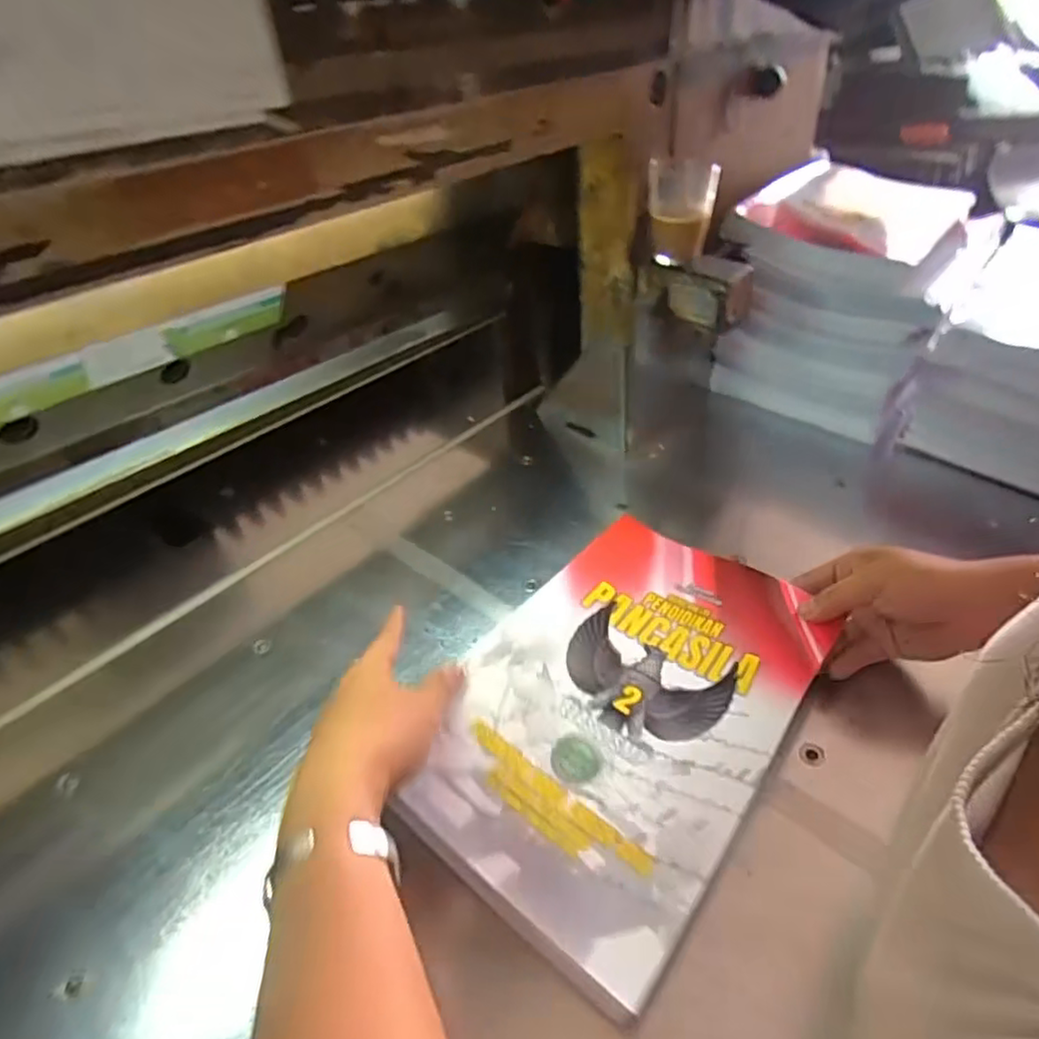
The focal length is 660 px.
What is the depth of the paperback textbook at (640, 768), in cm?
47.7
